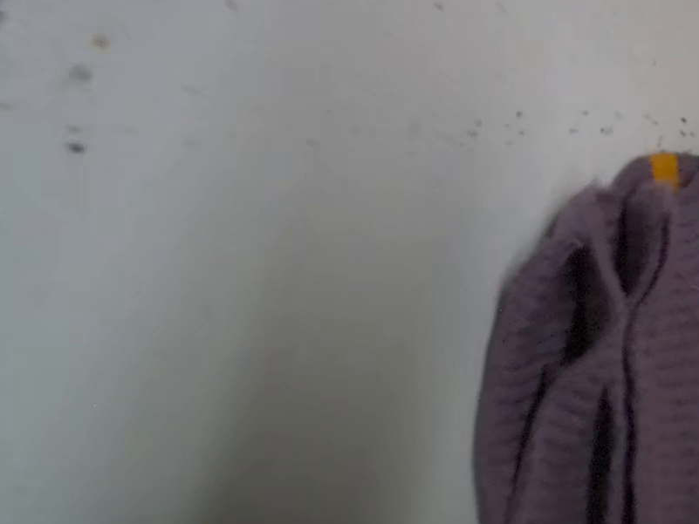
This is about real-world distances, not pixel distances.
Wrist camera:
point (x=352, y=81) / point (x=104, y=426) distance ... 0.059m
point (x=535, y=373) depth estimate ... 0.110m
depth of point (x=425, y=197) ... 0.106m
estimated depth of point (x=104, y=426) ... 0.090m
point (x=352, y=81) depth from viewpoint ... 0.102m
